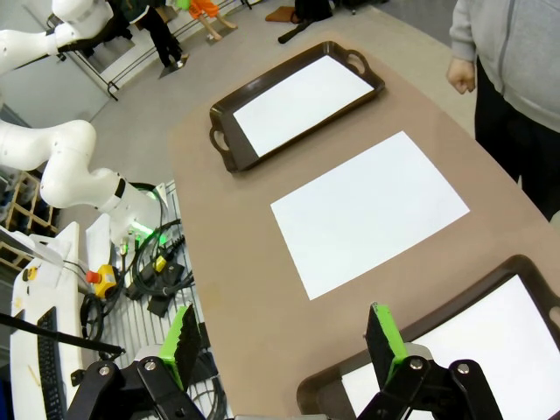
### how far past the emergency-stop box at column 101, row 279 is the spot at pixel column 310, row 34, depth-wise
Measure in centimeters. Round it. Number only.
161

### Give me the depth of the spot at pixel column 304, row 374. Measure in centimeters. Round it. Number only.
44

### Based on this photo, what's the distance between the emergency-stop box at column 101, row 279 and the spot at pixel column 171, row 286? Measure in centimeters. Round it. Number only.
29

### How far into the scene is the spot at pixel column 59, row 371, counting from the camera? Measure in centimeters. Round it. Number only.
73

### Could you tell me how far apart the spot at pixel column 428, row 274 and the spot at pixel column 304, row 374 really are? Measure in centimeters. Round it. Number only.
24

